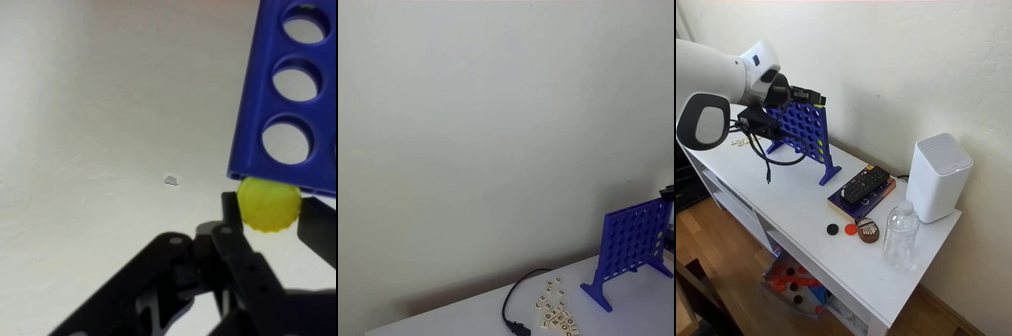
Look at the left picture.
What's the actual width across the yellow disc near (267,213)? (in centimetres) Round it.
The yellow disc near (267,213): about 3 centimetres.
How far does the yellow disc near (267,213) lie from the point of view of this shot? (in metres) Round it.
Roughly 0.16 metres from the viewpoint.
